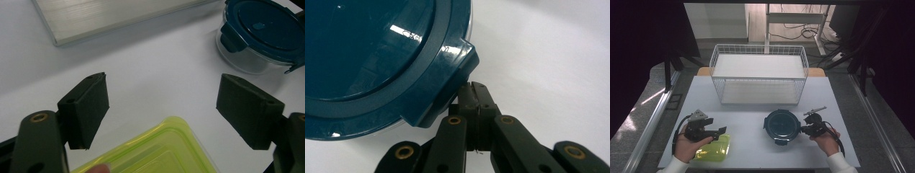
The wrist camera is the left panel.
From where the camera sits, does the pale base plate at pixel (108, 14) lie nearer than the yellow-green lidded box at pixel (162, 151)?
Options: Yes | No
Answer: No
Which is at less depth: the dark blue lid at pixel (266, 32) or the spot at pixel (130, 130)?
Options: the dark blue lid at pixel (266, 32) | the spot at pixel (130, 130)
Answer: the spot at pixel (130, 130)
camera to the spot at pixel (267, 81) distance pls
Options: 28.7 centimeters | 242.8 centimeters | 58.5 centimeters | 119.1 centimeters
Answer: 28.7 centimeters
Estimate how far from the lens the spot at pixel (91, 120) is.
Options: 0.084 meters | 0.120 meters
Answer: 0.084 meters
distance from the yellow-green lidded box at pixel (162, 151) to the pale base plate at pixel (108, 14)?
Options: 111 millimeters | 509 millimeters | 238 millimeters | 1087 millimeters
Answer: 238 millimeters
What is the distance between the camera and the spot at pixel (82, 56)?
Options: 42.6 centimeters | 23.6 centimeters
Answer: 23.6 centimeters
